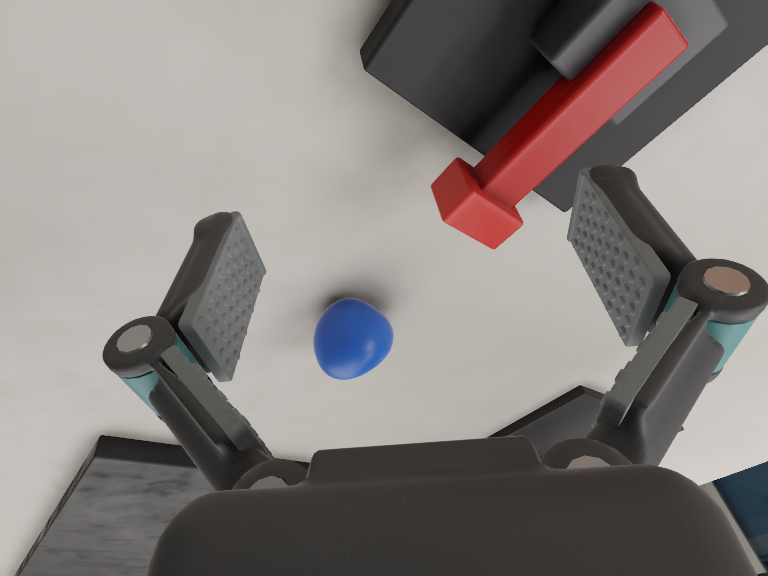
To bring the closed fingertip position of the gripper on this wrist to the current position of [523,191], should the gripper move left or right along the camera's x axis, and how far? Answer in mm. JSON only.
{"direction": "right", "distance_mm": 55}

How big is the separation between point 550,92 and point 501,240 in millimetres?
65

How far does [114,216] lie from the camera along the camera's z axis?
0.239 metres

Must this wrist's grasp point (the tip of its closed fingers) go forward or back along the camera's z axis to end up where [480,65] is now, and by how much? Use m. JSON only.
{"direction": "forward", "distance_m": 0.051}

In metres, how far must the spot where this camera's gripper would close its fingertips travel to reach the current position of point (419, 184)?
0.123

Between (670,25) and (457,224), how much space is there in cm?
10.1

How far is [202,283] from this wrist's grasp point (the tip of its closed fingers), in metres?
0.061

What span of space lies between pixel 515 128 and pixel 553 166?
2.3 cm

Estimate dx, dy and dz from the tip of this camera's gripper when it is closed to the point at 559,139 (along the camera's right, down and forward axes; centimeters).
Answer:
(6.4, -4.0, 4.4)

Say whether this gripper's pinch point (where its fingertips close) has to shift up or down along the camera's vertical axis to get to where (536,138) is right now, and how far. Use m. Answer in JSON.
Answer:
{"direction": "up", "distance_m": 0.040}

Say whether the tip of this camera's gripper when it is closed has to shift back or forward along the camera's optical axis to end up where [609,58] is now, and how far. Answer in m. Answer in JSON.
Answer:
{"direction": "forward", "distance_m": 0.023}

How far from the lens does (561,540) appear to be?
48 millimetres

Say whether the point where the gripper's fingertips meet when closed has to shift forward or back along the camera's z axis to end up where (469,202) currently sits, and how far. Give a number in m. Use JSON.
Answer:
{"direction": "forward", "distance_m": 0.054}

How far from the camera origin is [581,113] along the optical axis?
0.563 feet

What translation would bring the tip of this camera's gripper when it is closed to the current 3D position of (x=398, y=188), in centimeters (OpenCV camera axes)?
(0.1, -3.6, 11.6)

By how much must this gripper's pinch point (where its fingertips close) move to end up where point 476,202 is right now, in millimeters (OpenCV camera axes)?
(32, -17, 55)

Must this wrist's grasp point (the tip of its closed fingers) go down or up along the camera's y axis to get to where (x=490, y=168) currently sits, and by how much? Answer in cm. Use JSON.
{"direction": "up", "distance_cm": 3.2}

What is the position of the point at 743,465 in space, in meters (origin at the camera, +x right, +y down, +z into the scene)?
(0.657, 0.324, 0.809)

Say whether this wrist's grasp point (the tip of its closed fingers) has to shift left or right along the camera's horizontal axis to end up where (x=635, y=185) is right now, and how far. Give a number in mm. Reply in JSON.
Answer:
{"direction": "right", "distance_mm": 57}

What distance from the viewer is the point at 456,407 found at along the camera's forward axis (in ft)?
1.541
